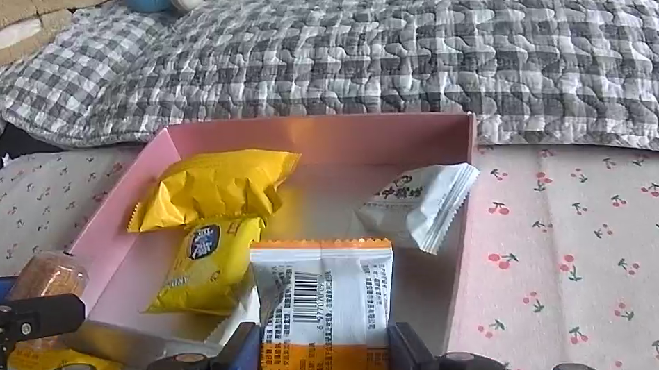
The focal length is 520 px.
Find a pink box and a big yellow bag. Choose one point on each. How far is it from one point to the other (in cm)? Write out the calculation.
Pink box: at (349, 153), depth: about 38.6 cm
Big yellow bag: at (210, 185), depth: about 34.8 cm
Difference in the image plane: about 10.0 cm
Depth difference = 38.6 - 34.8 = 3.8 cm
Total distance = sqrt(difference in the image plane^2 + depth difference^2) = sqrt(10.0^2 + 3.8^2) = 10.7 cm
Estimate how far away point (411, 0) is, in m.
0.45
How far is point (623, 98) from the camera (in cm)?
32.4
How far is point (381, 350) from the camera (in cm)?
13.5
